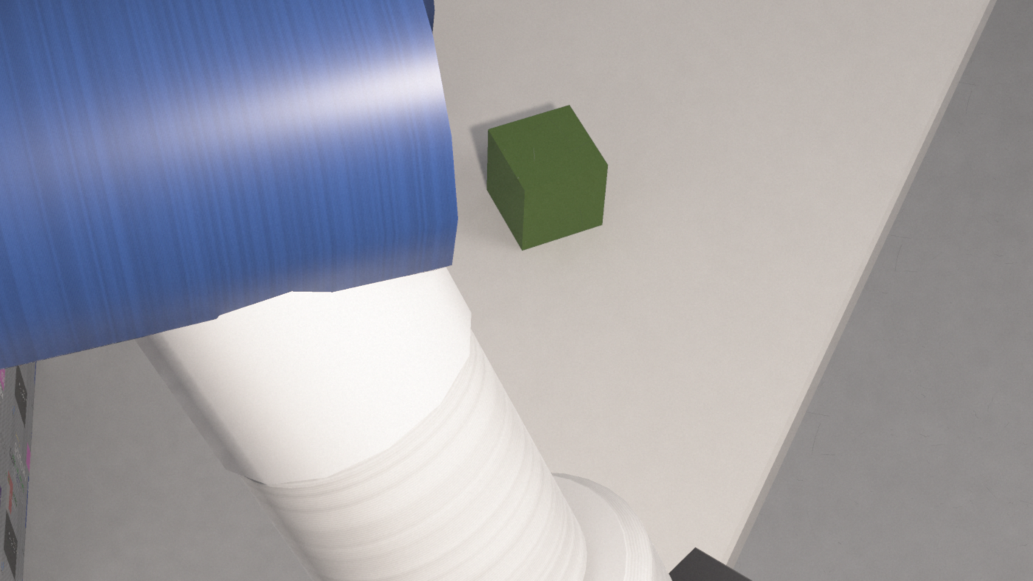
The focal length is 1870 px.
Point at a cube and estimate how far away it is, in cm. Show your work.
Pixel: (546, 177)
Edge pixels: (528, 117), (566, 236)
Span in pixels = √((566 − 528)² + (236 − 117)²) = 125 px
Physical span ≈ 5.0 cm
Distance = focal length × physical span / span in pixels = 1870 × 5.0 / 125 = 74.8 cm
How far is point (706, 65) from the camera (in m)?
0.82
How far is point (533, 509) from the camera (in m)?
0.40
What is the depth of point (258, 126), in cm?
31.9
